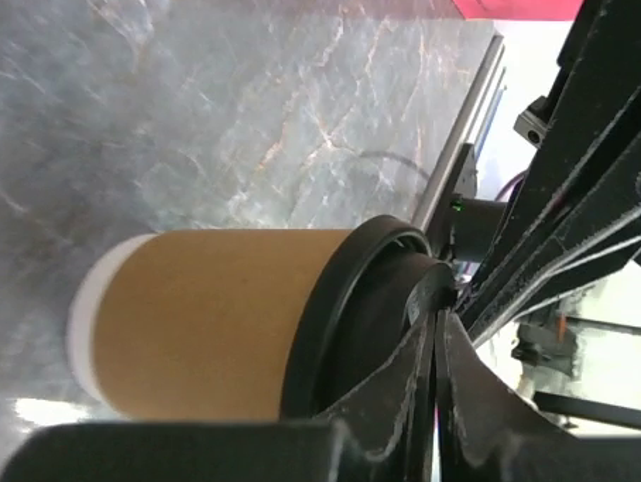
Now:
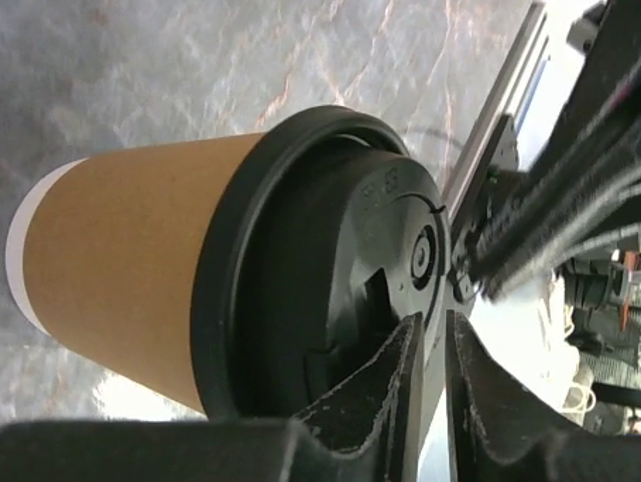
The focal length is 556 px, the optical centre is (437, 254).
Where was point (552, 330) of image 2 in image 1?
[500, 345]
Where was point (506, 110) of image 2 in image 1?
[467, 140]
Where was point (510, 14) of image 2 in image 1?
[474, 50]
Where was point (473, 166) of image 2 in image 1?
[438, 193]
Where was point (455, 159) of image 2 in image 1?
[422, 188]
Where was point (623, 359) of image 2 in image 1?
[559, 368]
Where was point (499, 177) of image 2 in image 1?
[461, 205]
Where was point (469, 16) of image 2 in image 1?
[439, 54]
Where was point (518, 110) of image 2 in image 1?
[478, 137]
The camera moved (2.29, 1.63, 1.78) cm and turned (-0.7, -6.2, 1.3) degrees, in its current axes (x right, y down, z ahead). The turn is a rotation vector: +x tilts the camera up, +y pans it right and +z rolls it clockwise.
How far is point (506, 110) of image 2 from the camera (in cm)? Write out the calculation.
Match in image 1: (467, 140)
Lens distortion: small
Without the rotation = (467, 140) rotated by (0.7, 6.2, -1.3) degrees = (525, 130)
Shift in y = 130 - 110 = 20 px
Pixels from centre = 130 - 254 = -124 px
Depth = (focal length * move down - pixels from centre * move ahead) / shift = (556 * 1.63 - (-124) * 1.78) / 20 = (906.28 - (-220.72)) / 20 = 1127 / 20 = 56.4 cm
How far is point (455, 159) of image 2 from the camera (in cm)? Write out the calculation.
Match in image 1: (422, 188)
Lens distortion: small
Without the rotation = (422, 188) rotated by (0.7, 6.2, -1.3) degrees = (481, 181)
Shift in x = 481 - 455 = 26 px
Pixels from centre = 481 - 437 = 44 px
Depth = (focal length * move right - pixels from centre * move ahead) / shift = (556 * 2.29 - 44 * 1.78) / 26 = (1273.24 - 78.32) / 26 = 1194.92 / 26 = 46.0 cm
